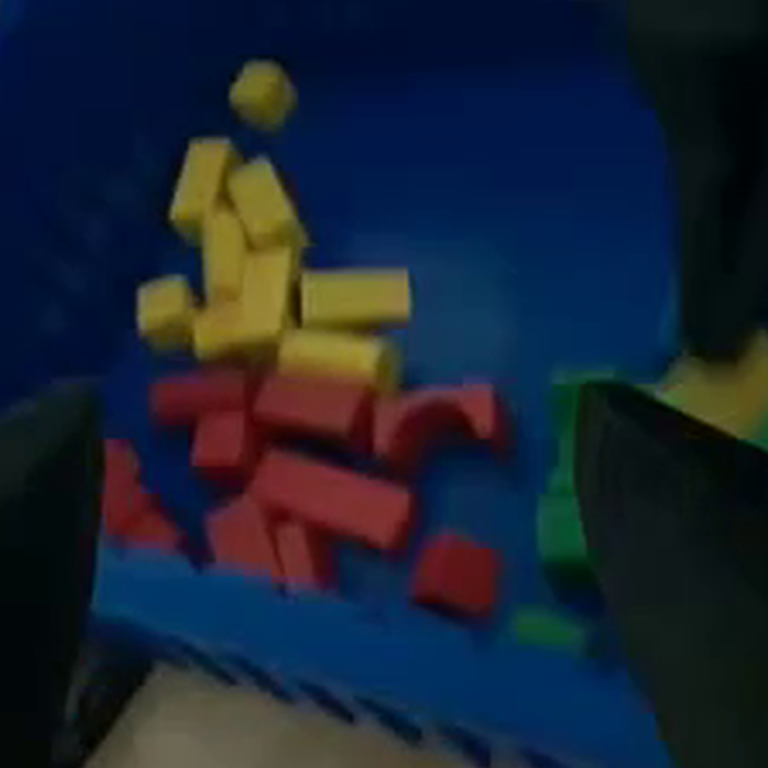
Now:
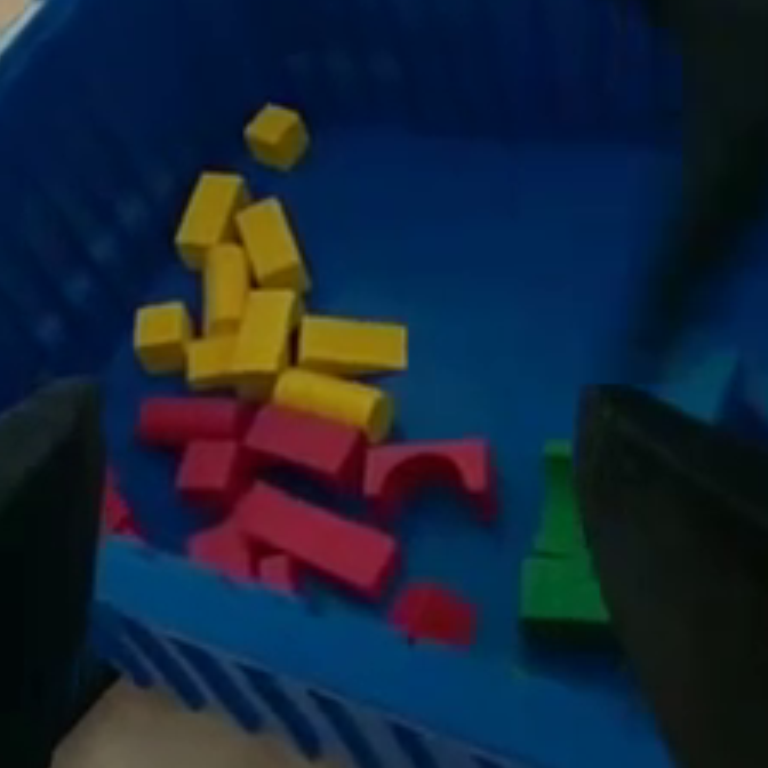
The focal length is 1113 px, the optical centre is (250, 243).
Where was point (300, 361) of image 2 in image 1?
[304, 321]
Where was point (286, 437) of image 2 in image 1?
[294, 401]
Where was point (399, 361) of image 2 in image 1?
[404, 308]
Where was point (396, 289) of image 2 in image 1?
[393, 233]
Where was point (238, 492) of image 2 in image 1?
[251, 462]
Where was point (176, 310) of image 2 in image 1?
[177, 284]
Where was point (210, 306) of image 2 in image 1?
[210, 276]
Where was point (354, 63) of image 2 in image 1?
[328, 7]
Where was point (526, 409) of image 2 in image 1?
[536, 341]
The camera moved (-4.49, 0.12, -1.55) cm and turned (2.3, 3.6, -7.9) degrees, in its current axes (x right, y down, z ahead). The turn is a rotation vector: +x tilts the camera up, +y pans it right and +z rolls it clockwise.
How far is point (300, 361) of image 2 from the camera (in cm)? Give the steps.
Same point in image 1: (304, 321)
Lens distortion: small
Without the rotation = (304, 321) rotated by (-2.3, -3.6, 7.9) degrees = (220, 368)
Shift in x = 220 − 300 = -80 px
Pixels from centre = 220 − 250 = -30 px
Depth = (focal length × move right − pixels from centre × move ahead) / shift = (1113 × (-4.49) − (-30) × (-1.55)) / (-80) = (-4997.37 − 46.5) / (-80) = -5043.87 / (-80) = 63.0 cm
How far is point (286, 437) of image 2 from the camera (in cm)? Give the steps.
Same point in image 1: (294, 401)
Lens distortion: small
Without the rotation = (294, 401) rotated by (-2.3, -3.6, 7.9) degrees = (199, 447)
Shift in x = 199 − 286 = -87 px
Pixels from centre = 199 − 250 = -51 px
Depth = (focal length × move right − pixels from centre × move ahead) / shift = (1113 × (-4.49) − (-51) × (-1.55)) / (-87) = (-4997.37 − 79.05) / (-87) = -5076.42 / (-87) = 58.3 cm
